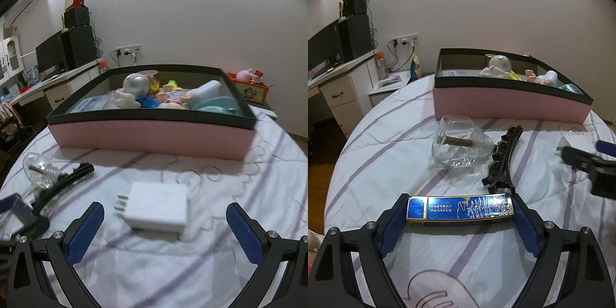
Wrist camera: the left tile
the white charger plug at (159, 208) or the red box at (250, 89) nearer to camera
white charger plug
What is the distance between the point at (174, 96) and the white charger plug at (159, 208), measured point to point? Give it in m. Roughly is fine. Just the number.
0.15
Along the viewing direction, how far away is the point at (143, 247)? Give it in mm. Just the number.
100
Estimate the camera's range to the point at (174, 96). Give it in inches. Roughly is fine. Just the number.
8
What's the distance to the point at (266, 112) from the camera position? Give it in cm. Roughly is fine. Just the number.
79
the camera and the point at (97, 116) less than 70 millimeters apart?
no
